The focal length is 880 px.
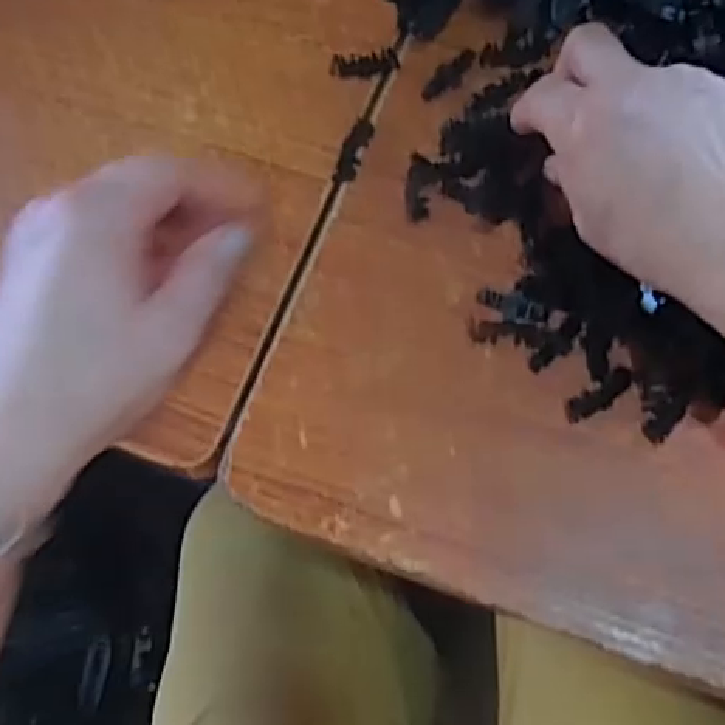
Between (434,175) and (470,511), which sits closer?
(470,511)

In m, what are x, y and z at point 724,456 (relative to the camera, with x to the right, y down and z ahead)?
(0.165, 0.043, 0.389)

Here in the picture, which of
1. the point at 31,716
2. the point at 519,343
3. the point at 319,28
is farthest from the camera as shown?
the point at 31,716

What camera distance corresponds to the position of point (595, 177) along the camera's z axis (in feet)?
1.141

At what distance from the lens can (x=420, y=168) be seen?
0.437 m

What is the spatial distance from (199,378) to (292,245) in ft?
0.260

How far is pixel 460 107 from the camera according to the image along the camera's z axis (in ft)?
1.462

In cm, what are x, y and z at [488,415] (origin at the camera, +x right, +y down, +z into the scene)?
(5.9, 2.5, 40.1)

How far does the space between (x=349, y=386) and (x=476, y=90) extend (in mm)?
168

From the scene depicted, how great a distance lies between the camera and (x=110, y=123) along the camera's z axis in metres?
0.466

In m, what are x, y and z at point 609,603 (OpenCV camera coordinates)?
(0.108, 0.104, 0.372)

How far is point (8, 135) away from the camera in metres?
0.470

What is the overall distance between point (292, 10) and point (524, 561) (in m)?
0.313

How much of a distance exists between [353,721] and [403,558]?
0.178 m

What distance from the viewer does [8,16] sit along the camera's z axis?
0.495 metres

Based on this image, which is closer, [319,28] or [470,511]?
[470,511]

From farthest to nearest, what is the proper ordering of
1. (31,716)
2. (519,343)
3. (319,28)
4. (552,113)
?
(31,716), (319,28), (519,343), (552,113)

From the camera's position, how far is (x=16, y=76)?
1.578 ft

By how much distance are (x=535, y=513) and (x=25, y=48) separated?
365 millimetres

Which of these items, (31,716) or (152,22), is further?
(31,716)

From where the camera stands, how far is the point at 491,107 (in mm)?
443

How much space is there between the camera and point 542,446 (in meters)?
0.395

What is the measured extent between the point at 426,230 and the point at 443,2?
0.130m
